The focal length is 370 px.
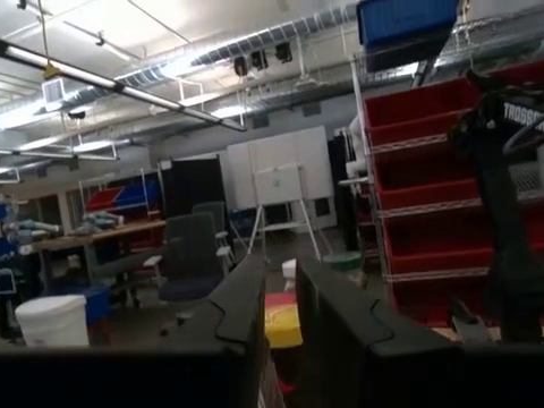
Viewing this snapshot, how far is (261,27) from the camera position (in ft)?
12.553

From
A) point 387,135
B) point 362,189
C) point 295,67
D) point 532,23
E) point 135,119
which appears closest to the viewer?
point 387,135

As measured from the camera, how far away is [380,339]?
6.1cm

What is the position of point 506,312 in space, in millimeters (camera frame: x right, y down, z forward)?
(372, 173, 602)

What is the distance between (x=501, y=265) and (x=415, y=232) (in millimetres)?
1471

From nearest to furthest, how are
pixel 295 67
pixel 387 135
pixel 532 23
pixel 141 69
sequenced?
pixel 387 135 < pixel 532 23 < pixel 141 69 < pixel 295 67

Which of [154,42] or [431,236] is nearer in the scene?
[431,236]

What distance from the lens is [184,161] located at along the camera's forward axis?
5246 mm

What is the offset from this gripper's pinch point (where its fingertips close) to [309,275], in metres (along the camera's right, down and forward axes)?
(0.006, -0.002, -0.020)

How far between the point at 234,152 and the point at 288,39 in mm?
2033

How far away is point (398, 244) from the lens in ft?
6.651

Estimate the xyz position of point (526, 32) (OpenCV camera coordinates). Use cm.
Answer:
(222.9, -150.9, 334.7)

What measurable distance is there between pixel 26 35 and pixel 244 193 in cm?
324.8

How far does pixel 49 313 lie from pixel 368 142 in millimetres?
2323

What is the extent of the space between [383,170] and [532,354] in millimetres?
2144

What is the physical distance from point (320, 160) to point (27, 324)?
13.392ft

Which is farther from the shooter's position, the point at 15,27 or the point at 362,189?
the point at 15,27

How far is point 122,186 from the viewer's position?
5.571 m

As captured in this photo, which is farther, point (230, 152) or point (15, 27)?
point (230, 152)

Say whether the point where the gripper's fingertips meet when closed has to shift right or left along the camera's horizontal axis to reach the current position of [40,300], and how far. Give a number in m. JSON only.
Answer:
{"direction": "left", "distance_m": 1.743}

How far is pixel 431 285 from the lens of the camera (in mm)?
1839

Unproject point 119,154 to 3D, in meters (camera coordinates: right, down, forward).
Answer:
(-2.535, -0.820, 5.941)

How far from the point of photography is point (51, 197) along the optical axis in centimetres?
547.1

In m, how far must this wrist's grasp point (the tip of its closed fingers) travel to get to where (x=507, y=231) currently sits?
0.613

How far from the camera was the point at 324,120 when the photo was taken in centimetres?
575.2

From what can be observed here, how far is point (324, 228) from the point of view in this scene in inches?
209.60

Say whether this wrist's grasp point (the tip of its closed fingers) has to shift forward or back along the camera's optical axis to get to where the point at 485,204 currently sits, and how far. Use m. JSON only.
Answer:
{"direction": "forward", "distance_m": 0.510}
